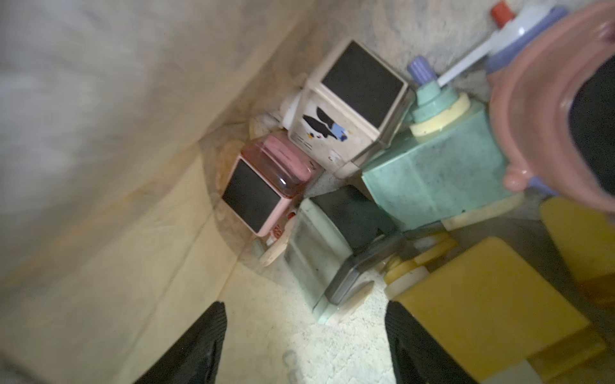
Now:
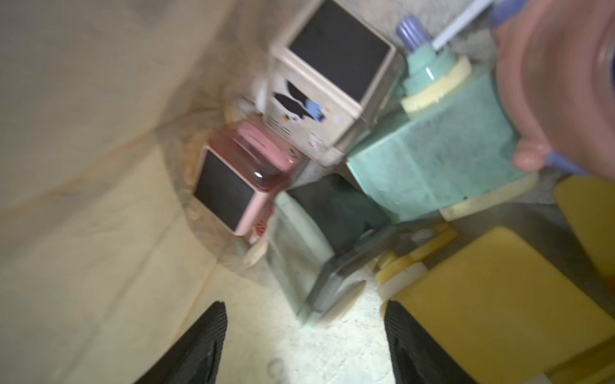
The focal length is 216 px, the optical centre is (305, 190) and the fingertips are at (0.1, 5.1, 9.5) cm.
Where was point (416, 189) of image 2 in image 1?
[422, 202]
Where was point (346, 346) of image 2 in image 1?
[354, 341]
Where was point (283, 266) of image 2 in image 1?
[302, 264]
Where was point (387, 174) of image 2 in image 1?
[397, 188]
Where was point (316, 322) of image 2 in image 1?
[331, 314]
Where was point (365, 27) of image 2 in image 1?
[383, 67]
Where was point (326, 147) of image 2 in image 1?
[344, 162]
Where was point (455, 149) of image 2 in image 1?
[456, 170]
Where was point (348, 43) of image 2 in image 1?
[369, 80]
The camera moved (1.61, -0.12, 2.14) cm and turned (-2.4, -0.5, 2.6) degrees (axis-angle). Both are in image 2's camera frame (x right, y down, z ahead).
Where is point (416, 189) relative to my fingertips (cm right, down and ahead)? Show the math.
In image 1: (422, 202)
Lens distortion: small
Without the rotation = (422, 202) rotated by (2.4, 0.5, -2.6) degrees = (425, 188)
Disparity in x = 425 − 416 = 9 px, too small to triangulate
Depth by eye ≈ 12.2 cm
Right of the camera = (x − centre x) × depth ÷ focal length = (416 − 305) × 12.2 ÷ 216 = 6.3 cm
Down from the camera = (y − centre y) × depth ÷ focal length = (189 − 190) × 12.2 ÷ 216 = -0.1 cm
Offset = (right, down, depth) − fingertips = (6.3, -0.1, 12.2) − (0.1, 5.1, 9.5) = (6.2, -5.2, 2.7) cm
If I closed now, would that point be between the fingertips? no
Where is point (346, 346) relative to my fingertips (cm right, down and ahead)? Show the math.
In image 1: (354, 341)
Lens distortion: small
Without the rotation = (354, 341) rotated by (2.4, 0.5, -2.6) degrees = (361, 326)
Disparity in y = 326 − 346 = -20 px
Pixels from centre = 326 − 190 = 136 px
Depth = (focal length × move down − pixels from centre × move ahead) ÷ disparity = (216 × (-0.12) − 136 × 2.14) ÷ (-20) = (-25.92 − 291.04) ÷ (-20) = -316.96 ÷ (-20) = 15.8 cm
Right of the camera ≈ 3.0 cm
Down from the camera ≈ 10.7 cm
Offset = (right, down, depth) − fingertips = (3.0, 10.7, 15.8) − (0.1, 5.1, 9.5) = (2.9, 5.6, 6.3) cm
If I closed now, would that point be between the fingertips? no
